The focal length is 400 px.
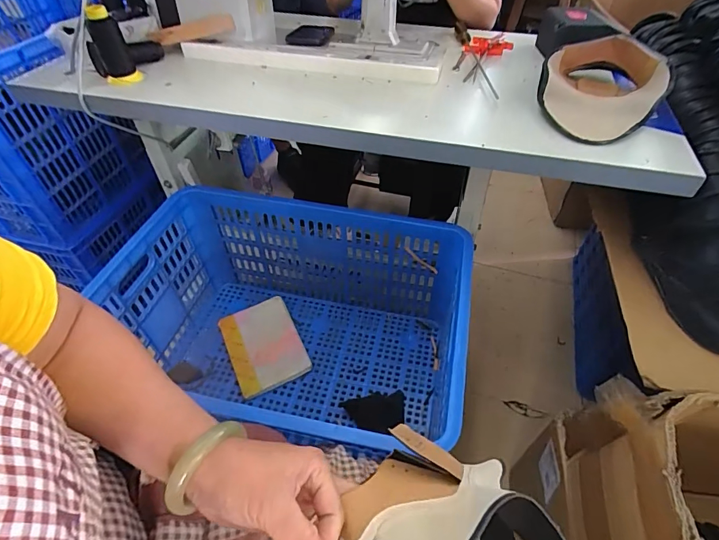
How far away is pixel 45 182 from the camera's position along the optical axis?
3.028ft

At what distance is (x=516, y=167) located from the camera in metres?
0.612

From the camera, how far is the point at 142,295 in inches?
30.21

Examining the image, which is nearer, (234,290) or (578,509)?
(578,509)

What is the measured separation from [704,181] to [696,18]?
0.479 metres

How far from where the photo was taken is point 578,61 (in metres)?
0.685

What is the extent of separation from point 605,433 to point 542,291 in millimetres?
834

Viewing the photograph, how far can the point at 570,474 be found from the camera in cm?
64.6

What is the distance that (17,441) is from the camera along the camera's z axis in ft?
0.642

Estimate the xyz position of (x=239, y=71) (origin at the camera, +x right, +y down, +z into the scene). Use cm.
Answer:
(-24.2, -40.2, 80.9)

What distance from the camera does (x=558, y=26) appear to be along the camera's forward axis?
76.4cm

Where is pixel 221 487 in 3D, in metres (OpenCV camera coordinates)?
(-0.089, 0.140, 0.273)

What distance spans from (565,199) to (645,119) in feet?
2.904

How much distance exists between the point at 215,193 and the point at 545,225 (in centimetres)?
122.5

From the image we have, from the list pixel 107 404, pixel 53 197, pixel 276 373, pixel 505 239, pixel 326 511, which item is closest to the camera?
pixel 326 511

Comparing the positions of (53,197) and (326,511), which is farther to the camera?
(53,197)

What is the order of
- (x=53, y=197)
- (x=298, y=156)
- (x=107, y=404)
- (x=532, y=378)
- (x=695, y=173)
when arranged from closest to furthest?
(x=107, y=404) < (x=695, y=173) < (x=53, y=197) < (x=532, y=378) < (x=298, y=156)

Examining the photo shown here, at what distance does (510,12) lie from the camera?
6.331 feet

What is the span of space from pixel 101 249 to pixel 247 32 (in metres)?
0.680

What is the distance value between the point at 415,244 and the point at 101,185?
2.701 feet

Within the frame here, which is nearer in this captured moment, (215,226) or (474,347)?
(215,226)

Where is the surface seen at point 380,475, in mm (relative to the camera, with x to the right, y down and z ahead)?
(18, 170, 344)

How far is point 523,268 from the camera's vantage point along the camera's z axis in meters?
1.434
